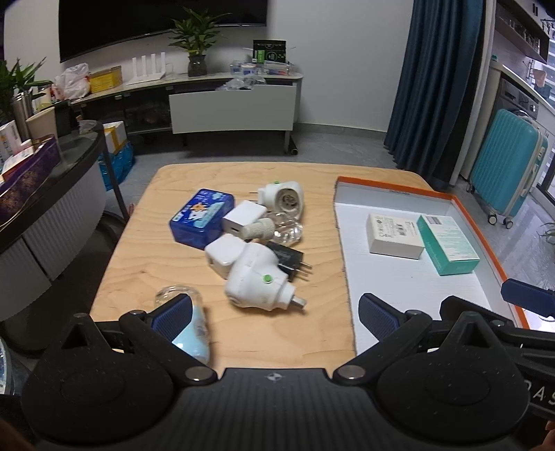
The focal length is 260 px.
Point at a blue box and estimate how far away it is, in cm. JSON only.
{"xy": [201, 217], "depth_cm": 31.9}
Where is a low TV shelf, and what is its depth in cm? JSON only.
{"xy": [208, 90], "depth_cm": 106.4}
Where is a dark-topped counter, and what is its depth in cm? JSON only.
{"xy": [78, 151], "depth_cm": 42.6}
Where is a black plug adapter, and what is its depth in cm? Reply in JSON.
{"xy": [289, 262], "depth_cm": 28.6}
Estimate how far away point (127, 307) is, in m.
0.248
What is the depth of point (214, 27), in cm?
105.4
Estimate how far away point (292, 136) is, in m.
1.604
